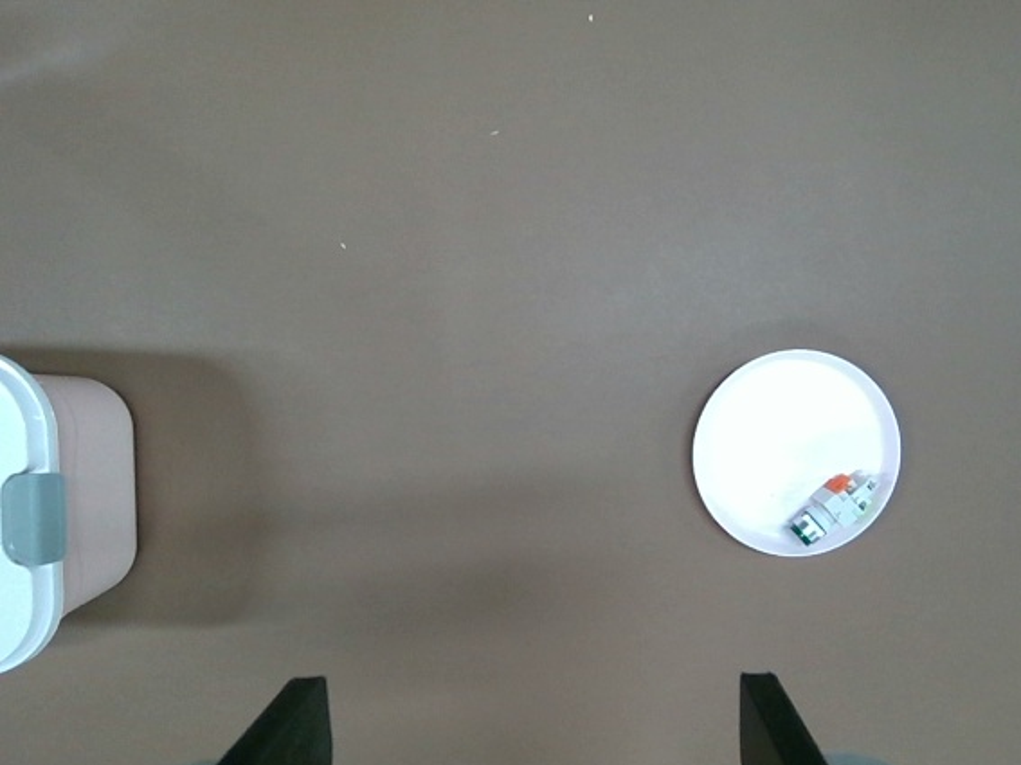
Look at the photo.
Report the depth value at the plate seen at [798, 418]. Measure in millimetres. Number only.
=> 622
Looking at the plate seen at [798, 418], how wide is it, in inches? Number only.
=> 7.2
